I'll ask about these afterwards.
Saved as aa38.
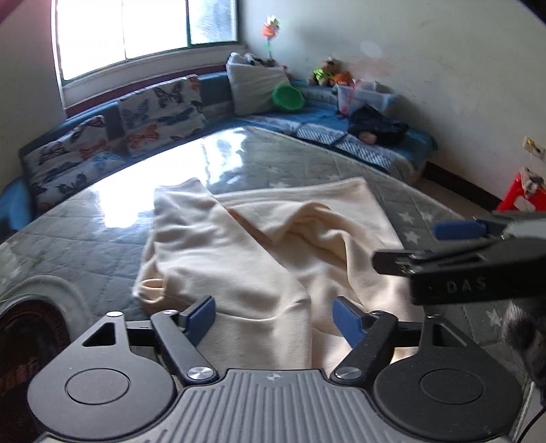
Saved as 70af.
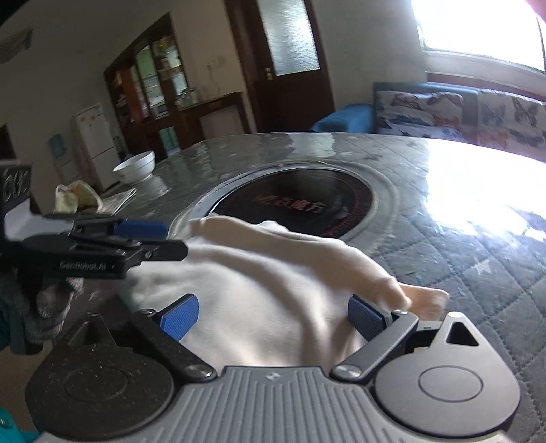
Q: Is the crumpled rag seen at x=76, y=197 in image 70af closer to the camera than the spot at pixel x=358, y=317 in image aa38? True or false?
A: False.
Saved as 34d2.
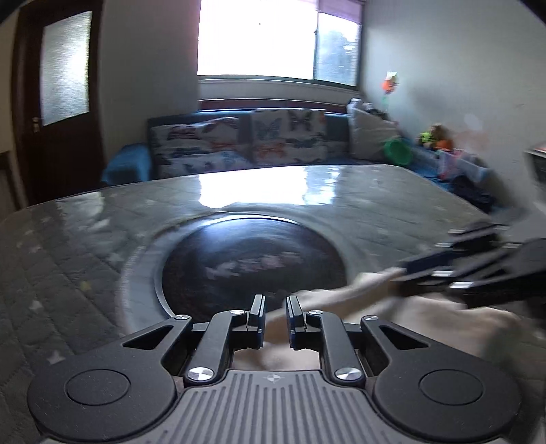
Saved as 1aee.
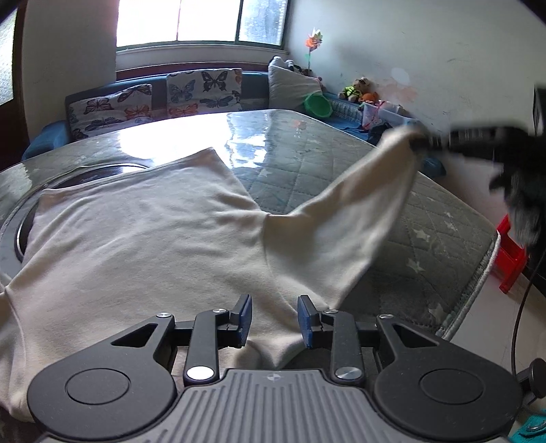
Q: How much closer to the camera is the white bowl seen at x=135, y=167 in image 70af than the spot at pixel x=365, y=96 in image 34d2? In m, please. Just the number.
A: 2.104
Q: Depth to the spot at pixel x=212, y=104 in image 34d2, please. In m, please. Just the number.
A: 1.971
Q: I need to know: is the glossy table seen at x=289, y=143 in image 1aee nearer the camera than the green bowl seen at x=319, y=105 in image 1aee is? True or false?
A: True.
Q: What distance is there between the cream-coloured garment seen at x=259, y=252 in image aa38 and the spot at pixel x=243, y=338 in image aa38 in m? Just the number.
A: 0.089
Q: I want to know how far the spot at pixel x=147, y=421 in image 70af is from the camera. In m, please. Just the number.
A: 0.038
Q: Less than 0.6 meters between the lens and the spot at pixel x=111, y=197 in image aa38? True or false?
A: True.
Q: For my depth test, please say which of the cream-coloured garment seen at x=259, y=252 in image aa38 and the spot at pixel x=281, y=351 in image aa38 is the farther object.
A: cream-coloured garment seen at x=259, y=252 in image aa38
